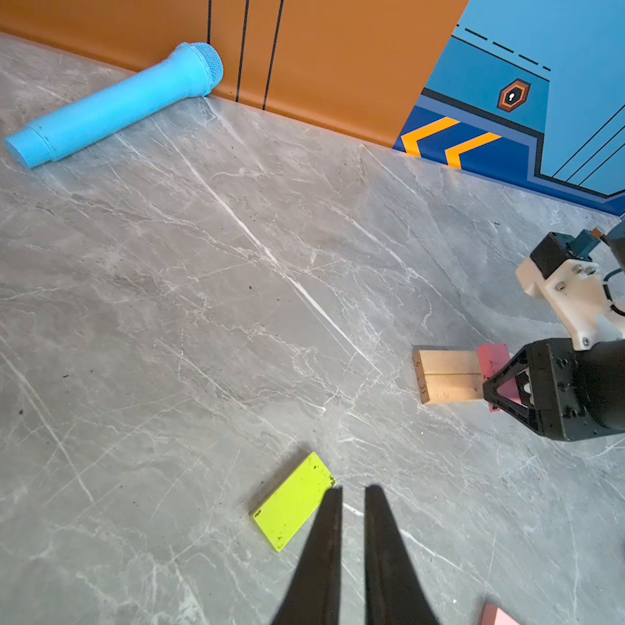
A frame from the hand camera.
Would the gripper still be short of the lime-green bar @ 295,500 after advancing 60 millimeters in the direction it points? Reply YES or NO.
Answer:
YES
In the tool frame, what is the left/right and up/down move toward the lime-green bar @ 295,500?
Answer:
42 millimeters left and 148 millimeters down
